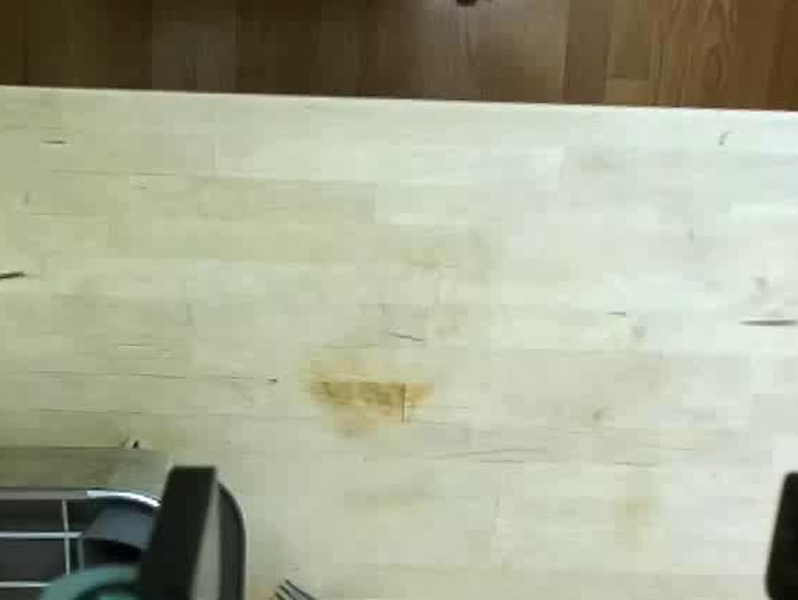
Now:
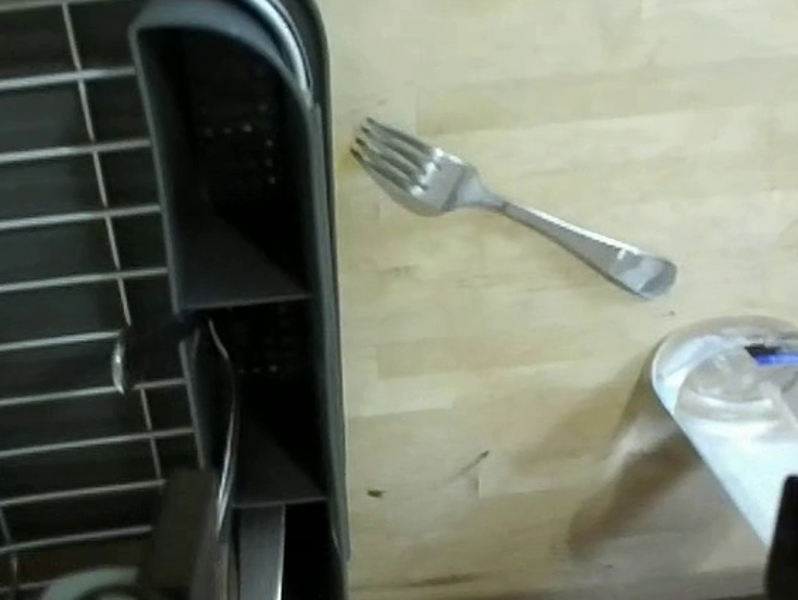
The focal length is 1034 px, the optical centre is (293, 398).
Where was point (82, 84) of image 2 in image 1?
[67, 540]
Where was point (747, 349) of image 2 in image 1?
out of view
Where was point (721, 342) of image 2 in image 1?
out of view
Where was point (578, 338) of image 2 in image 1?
out of view
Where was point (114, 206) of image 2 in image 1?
out of view
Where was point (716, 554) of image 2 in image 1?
out of view
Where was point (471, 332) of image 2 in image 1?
out of view
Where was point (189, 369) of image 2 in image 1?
out of view
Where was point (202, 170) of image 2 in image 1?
out of view
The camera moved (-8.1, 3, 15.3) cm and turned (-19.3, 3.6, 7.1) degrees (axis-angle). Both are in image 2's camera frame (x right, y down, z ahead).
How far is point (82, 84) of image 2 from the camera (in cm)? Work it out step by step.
In image 1: (67, 540)
Lens distortion: small
With the camera's turn undone = (67, 540) rotated by (19.3, -3.6, -7.1) degrees = (-6, 220)
Parallax in y = 220 - 84 = 136 px
Pixels from centre = 220 - 398 = -178 px
Depth = (focal length * move down - pixels from centre * move ahead) / parallax = (1034 * 3 - (-178) * 15.3) / 136 = (3102 - (-2723.4)) / 136 = 5825.4 / 136 = 42.8 cm
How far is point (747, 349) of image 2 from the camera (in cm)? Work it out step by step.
In image 1: out of view, so can't triangulate
Estimated depth ~ 54.1 cm
